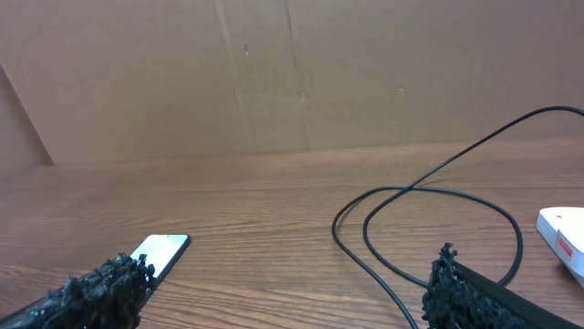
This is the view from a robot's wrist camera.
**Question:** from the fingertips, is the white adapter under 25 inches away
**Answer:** yes

